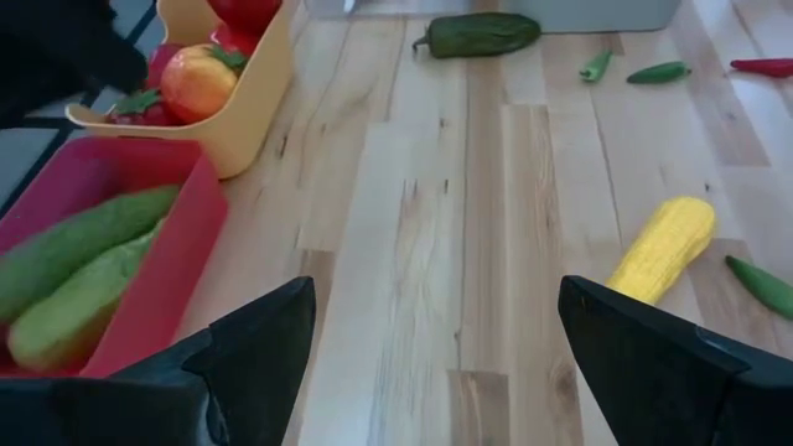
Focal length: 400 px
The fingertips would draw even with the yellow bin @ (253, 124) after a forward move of 28.0 centimetres.
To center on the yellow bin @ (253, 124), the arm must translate left.
